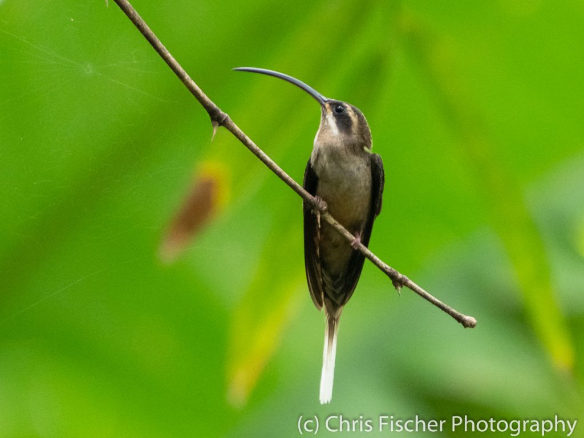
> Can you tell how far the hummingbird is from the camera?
40.0 cm
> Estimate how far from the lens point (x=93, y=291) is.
38.4 cm
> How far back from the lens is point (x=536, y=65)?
38.2 cm
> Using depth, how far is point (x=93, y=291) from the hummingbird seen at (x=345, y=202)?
10.6 cm
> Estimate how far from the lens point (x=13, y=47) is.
30.7 cm
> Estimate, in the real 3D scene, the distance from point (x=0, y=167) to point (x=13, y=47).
3.8 cm
